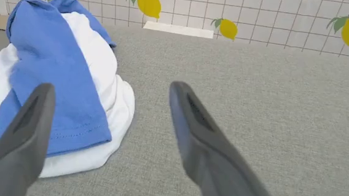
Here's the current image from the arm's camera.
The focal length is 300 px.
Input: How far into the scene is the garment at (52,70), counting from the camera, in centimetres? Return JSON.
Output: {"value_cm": 25.9}
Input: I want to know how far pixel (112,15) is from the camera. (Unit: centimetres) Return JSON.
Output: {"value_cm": 102.1}
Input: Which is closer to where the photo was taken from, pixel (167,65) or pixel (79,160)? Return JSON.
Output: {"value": "pixel (79,160)"}
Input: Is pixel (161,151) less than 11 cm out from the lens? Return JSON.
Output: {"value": false}
